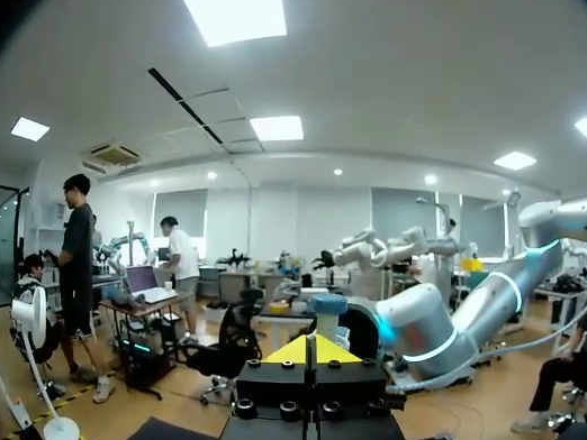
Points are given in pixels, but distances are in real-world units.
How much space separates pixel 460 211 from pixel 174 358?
6.19 meters

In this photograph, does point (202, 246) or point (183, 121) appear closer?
point (183, 121)

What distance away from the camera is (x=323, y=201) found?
4863 mm

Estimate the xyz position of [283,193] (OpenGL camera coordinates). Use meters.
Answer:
(-0.198, 0.547, -4.924)

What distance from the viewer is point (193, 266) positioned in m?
2.55

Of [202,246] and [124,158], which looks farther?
[202,246]

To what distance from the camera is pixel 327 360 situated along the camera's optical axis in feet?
0.26

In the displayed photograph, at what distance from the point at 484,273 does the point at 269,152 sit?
3280 mm

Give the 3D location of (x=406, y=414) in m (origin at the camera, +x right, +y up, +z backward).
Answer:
(0.753, -1.294, -1.068)

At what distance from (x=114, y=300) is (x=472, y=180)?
5432mm

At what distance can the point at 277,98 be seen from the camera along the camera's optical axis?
7.266 ft

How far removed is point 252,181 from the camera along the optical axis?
16.049ft

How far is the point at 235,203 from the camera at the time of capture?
500.5 centimetres

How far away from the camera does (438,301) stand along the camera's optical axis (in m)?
0.31

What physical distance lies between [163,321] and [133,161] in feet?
9.22

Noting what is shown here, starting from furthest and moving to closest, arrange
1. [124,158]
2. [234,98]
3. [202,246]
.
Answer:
[202,246], [124,158], [234,98]

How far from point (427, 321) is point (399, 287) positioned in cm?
402.7

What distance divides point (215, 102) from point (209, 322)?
9.484 ft

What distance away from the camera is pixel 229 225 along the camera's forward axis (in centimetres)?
492.1

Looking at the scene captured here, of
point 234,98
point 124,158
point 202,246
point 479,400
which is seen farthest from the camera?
point 202,246

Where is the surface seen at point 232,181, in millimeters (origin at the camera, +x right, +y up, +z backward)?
(-1272, 824, -4831)

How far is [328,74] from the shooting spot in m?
1.80

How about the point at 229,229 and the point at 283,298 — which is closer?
the point at 283,298
